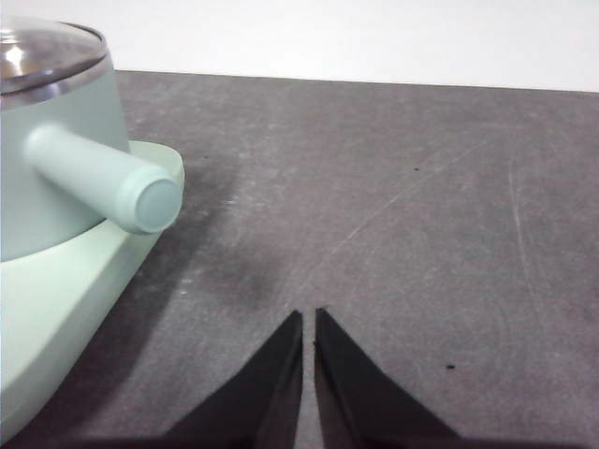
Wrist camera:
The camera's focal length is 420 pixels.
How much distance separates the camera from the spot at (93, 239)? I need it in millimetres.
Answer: Looks like 244 millimetres.
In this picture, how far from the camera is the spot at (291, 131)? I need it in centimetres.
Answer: I'd say 51.2 centimetres.
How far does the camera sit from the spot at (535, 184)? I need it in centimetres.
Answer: Maybe 41.8 centimetres.
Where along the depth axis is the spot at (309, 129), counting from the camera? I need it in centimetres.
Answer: 51.6 centimetres from the camera.
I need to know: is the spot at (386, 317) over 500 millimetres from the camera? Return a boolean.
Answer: false
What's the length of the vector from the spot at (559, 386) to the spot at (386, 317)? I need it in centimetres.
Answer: Just about 10.1 centimetres.
